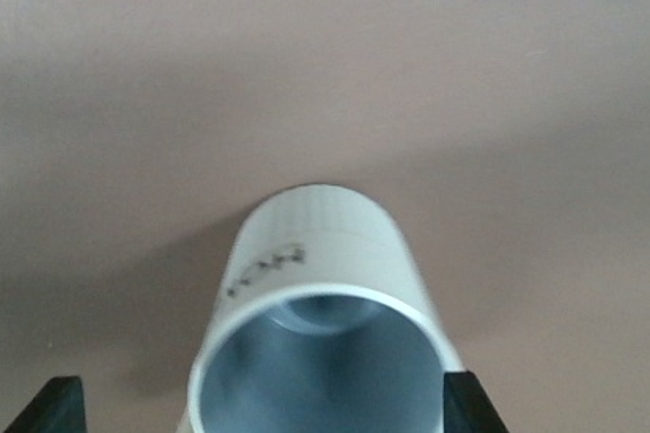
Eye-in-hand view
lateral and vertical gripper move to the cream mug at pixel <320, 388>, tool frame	Right: 1.6 cm / down: 3.4 cm
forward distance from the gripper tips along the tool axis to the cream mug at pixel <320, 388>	6.4 cm
